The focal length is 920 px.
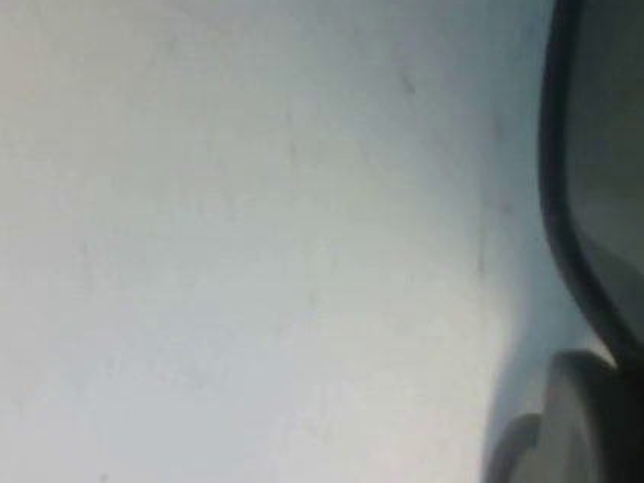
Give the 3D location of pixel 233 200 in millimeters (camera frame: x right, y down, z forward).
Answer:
(-13, -6, 137)

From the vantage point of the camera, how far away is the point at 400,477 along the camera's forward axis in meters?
0.15

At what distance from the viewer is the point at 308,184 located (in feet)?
0.45

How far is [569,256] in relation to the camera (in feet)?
0.45

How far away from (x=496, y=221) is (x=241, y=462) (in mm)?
58

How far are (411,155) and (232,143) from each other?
0.086 feet

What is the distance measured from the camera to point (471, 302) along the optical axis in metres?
0.14

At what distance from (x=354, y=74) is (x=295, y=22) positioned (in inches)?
0.43

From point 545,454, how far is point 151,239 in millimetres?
64

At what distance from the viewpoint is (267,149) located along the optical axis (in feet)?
0.44

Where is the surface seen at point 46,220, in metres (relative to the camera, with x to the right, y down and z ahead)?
(-0.042, -0.003, 0.139)

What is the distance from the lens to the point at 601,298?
0.14m

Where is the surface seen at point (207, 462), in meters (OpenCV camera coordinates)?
(-0.019, 0.037, 0.153)

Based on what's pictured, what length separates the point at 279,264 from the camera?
5.52 inches

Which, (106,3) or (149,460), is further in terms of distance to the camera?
(149,460)

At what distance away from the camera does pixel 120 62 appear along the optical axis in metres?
0.13

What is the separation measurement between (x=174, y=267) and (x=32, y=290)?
0.02 metres

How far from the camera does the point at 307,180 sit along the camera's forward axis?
0.444 ft

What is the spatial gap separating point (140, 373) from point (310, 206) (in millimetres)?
40
